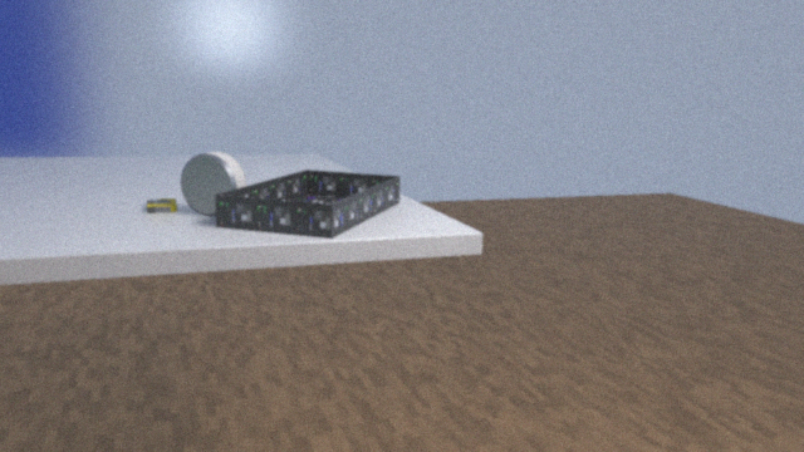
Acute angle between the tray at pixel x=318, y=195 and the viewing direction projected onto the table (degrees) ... 17°
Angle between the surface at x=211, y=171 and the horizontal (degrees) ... 90°
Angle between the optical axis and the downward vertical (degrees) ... 78°
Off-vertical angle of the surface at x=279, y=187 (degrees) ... 0°
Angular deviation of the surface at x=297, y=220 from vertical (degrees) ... 0°
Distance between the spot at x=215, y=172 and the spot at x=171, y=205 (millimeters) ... 91 millimeters
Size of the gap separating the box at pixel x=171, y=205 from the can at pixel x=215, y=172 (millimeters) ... 20 millimeters
